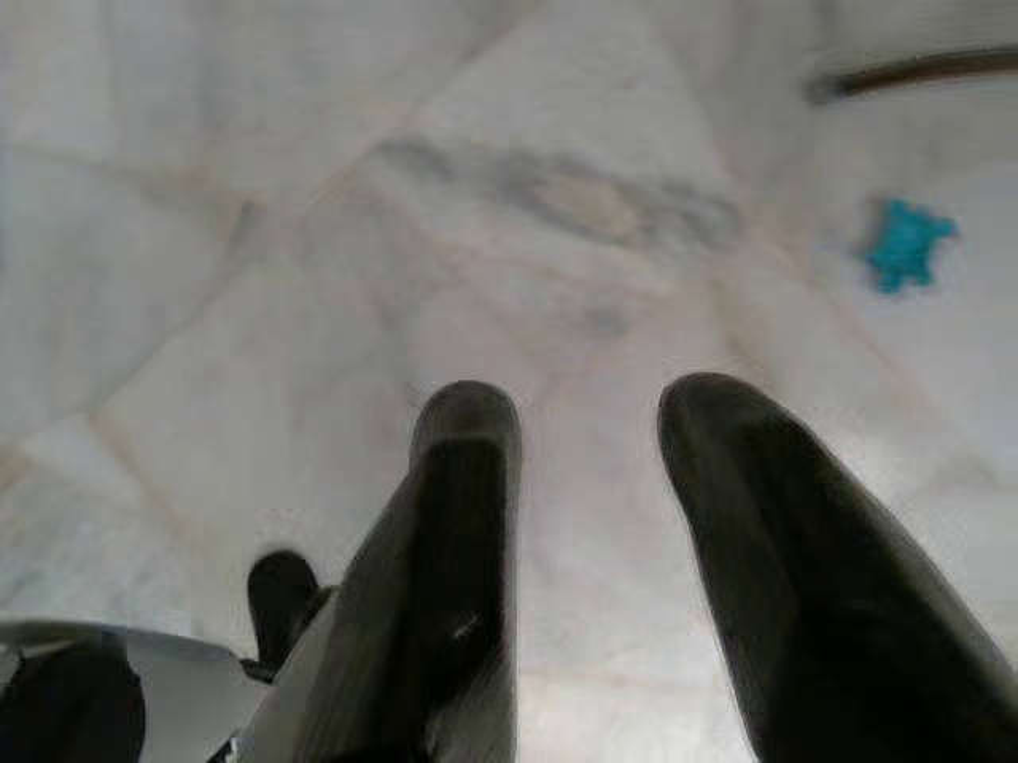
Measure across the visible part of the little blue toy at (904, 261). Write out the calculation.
True span ≈ 8.5 cm
Opposite edges: (893, 293), (924, 209)
Apparent span = √((924 - 893)² + (293 - 209)²) = 90 px
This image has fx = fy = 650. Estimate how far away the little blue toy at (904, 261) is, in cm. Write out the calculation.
Depth = focal length · true span / apparent span = 650 · 8.5 / 90 = 61.4 cm
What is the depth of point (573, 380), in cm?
62.6
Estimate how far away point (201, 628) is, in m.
0.62
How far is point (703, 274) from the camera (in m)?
0.63
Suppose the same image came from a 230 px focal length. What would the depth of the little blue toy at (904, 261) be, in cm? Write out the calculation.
Depth = focal length · true span / apparent span = 230 · 8.5 / 90 = 21.7 cm
